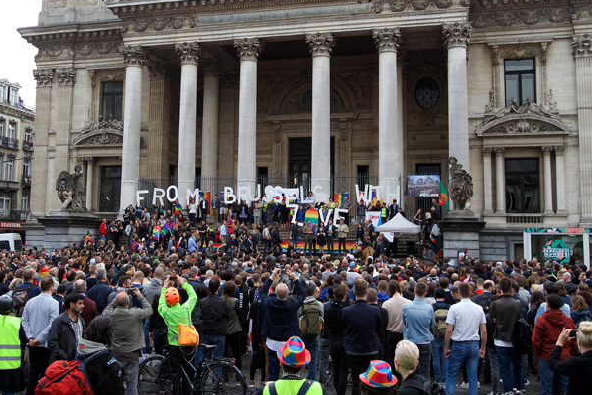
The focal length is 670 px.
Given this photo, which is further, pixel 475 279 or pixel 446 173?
pixel 446 173

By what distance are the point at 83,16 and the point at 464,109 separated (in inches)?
854

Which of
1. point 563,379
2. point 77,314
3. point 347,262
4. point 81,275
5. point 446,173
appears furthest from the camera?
point 446,173

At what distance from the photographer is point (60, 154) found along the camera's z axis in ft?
119

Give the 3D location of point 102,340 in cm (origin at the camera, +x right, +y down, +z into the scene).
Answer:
(-196, 145, 676)

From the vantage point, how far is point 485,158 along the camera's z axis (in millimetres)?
31080

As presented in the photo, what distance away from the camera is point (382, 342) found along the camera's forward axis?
10628mm

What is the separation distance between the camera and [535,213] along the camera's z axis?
101 ft

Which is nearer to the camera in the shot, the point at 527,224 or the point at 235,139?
the point at 527,224

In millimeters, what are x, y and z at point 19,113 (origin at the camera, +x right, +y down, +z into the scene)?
(-25016, -7575, 59035)

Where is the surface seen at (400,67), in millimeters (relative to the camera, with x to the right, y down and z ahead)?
(5021, -6271, 32284)

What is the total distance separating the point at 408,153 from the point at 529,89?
21.3 feet

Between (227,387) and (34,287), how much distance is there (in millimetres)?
3734

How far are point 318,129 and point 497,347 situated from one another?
19233mm

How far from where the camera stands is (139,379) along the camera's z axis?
37.7 ft

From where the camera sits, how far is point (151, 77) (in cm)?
3471

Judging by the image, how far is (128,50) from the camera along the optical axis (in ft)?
105

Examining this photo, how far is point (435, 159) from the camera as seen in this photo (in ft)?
112

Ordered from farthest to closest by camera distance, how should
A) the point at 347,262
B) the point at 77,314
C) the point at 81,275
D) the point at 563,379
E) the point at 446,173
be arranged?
the point at 446,173 > the point at 347,262 > the point at 81,275 > the point at 563,379 > the point at 77,314

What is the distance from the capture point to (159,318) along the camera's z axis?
455 inches

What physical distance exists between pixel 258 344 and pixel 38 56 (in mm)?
30091

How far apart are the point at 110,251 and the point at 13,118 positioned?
131 feet

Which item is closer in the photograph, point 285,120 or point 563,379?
point 563,379
